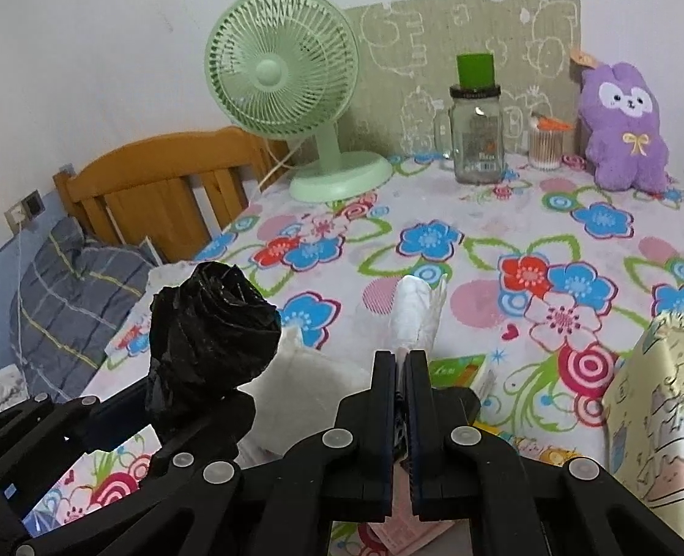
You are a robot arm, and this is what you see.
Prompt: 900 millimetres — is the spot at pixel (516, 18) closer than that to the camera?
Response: Yep.

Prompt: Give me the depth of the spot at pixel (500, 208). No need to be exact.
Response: Approximately 438 millimetres.

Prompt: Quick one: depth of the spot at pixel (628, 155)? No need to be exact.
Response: Approximately 384 millimetres.

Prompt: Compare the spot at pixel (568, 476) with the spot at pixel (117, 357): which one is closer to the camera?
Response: The spot at pixel (568, 476).

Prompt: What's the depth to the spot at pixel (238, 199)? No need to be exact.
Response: Approximately 816 millimetres.

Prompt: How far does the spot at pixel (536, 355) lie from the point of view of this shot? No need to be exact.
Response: Approximately 257 millimetres.

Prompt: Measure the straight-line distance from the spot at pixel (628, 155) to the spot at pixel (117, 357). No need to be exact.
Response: Approximately 693 millimetres.

